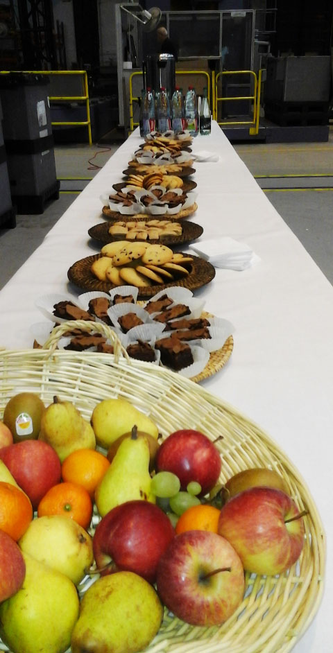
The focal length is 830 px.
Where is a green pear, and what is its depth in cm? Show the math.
Position in the image: (125, 475)
Edges: (103, 516), (145, 438)
Apparent size = sqrt((145 - 103)**2 + (516 - 438)**2) = 89 px
Actual size ~ 9.2 cm
Distance = focal length * actual size / apparent size = 830 * 9.2 / 89 = 85.8 cm
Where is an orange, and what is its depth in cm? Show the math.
Position in the image: (67, 503)
Edges: (42, 498), (91, 508)
Apparent size = sqrt((91 - 42)**2 + (508 - 498)**2) = 50 px
Actual size ~ 5.3 cm
Distance = focal length * actual size / apparent size = 830 * 5.3 / 50 = 88.0 cm
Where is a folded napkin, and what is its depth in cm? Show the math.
Position in the image: (225, 253)
Edges: (189, 245), (257, 259)
Apparent size = sqrt((257 - 189)**2 + (259 - 245)**2) = 69 px
Actual size ~ 13.0 cm
Distance = focal length * actual size / apparent size = 830 * 13.0 / 69 = 156.4 cm
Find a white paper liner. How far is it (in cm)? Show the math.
Position in the image: (173, 294)
Edges: (146, 302), (192, 292)
Apparent size = sqrt((192 - 146)**2 + (302 - 292)**2) = 47 px
Actual size ~ 7.4 cm
Distance = focal length * actual size / apparent size = 830 * 7.4 / 47 = 130.7 cm
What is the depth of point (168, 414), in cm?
100.2
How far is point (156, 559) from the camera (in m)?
0.792
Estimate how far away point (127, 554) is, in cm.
79.0
